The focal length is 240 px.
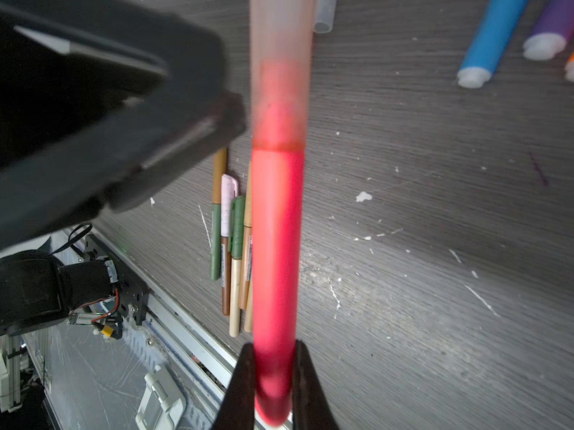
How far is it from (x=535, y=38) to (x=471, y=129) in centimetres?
4.2

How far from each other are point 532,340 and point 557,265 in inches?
1.61

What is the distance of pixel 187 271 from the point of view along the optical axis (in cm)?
29.0

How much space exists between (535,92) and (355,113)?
0.302 feet

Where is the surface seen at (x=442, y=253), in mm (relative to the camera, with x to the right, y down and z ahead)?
(97, 23, 157)

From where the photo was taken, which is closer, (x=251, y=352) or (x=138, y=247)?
(x=251, y=352)

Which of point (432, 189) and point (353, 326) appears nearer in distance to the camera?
point (432, 189)

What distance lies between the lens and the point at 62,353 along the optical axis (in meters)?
0.549

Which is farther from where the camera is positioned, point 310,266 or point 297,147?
point 310,266

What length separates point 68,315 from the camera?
307 mm

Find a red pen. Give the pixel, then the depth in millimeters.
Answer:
(276,242), 68 millimeters

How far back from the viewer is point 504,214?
0.142 meters

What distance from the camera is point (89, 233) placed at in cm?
42.8

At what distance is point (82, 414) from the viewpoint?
50.0 cm

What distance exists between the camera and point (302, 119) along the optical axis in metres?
0.065

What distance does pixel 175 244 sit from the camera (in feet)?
0.982

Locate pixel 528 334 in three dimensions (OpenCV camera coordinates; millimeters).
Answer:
(132, 61, 139)

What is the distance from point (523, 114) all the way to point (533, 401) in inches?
5.76
